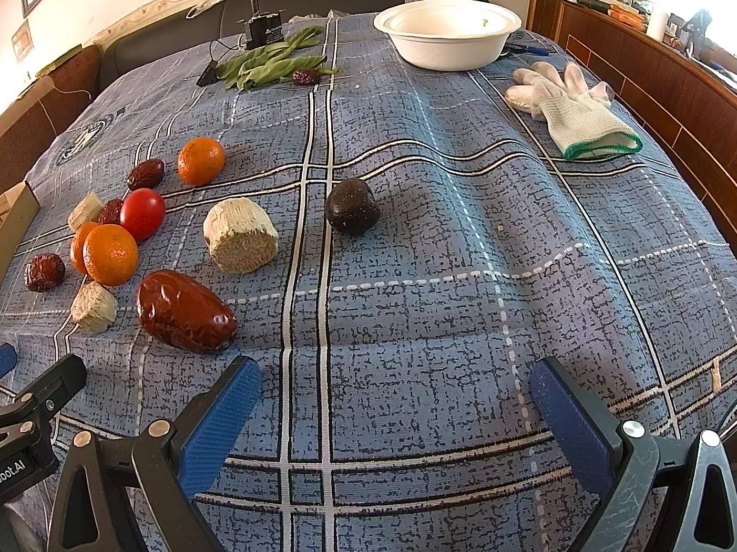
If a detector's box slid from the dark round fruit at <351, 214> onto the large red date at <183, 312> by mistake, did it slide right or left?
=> left
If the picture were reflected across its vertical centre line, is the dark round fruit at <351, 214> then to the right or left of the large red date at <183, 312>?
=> left
